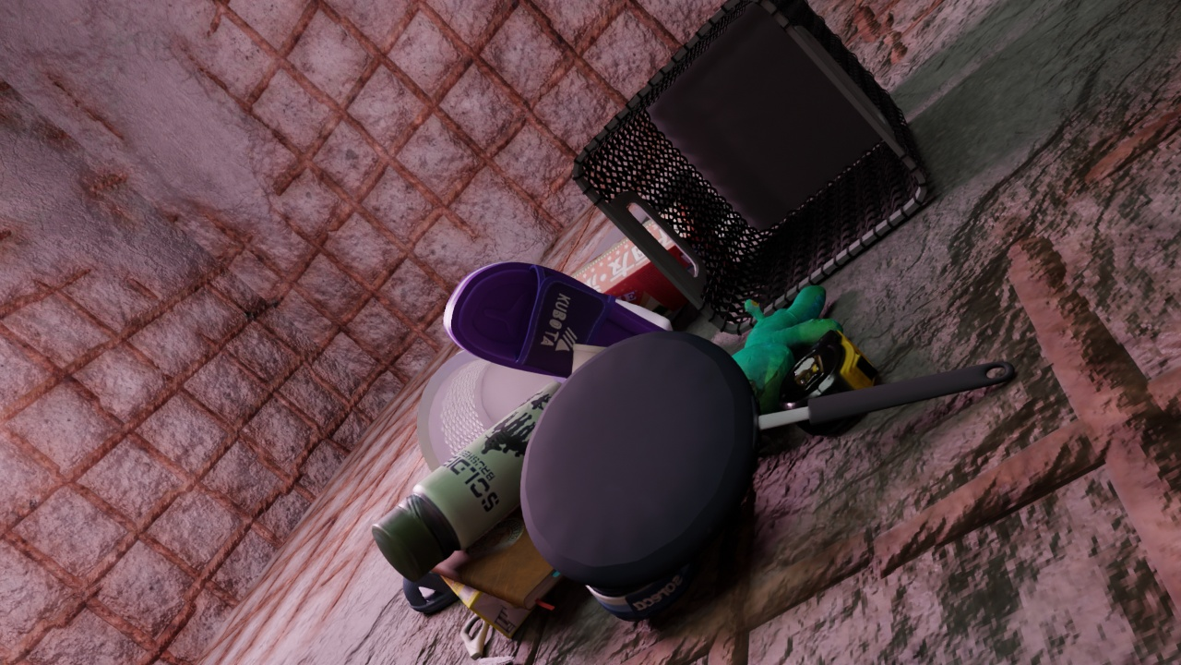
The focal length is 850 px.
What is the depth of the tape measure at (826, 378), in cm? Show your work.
Opposite edges: (797, 424), (867, 358)
True size parallel to the image plane ≈ 6.9 cm
Size in the image = √((867 − 797)² + (424 − 358)²) = 96 px
Depth = focal length × true size ÷ size in the image = 850 × 6.9 ÷ 96 = 61.1 cm
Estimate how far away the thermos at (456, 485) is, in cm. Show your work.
Opposite edges: (372, 532), (561, 384)
True size parallel to the image plane ≈ 23.1 cm
Size in the image = √((561 − 372)² + (532 − 384)²) = 240 px
Depth = focal length × true size ÷ size in the image = 850 × 23.1 ÷ 240 = 81.8 cm
